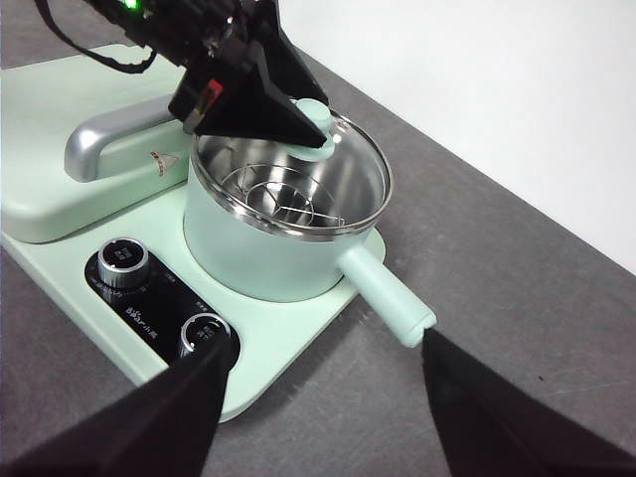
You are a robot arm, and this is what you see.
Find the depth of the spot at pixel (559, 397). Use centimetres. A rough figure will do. 46 cm
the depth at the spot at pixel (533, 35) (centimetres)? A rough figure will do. 59 cm
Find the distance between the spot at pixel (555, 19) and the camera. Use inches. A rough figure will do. 23 in
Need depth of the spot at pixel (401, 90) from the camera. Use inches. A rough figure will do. 29 in
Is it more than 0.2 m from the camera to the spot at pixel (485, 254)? Yes
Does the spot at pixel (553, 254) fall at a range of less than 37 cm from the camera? No
